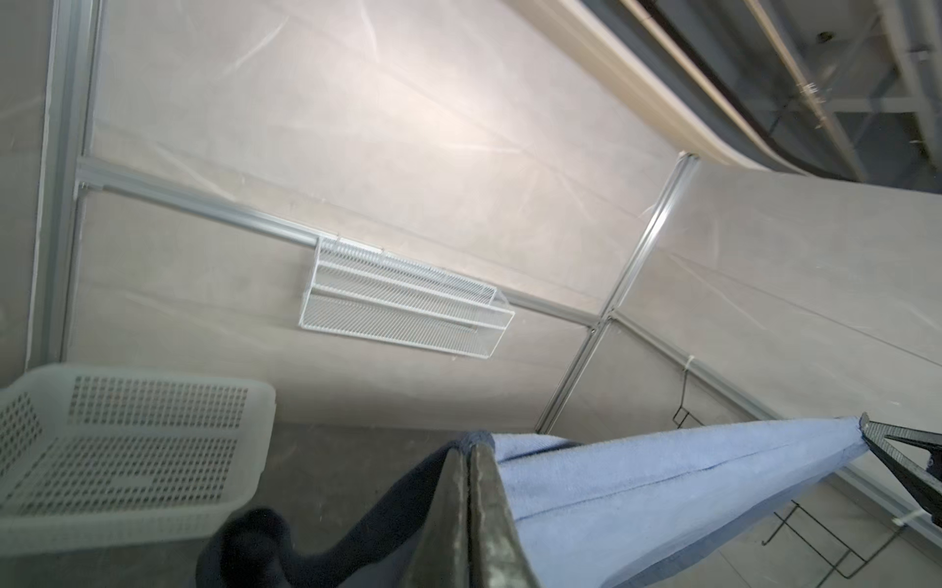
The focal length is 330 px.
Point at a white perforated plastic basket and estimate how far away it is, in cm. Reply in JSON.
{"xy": [128, 447], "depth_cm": 58.2}
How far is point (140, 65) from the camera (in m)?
0.472
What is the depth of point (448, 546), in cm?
6.0
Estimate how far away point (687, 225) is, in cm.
91.9
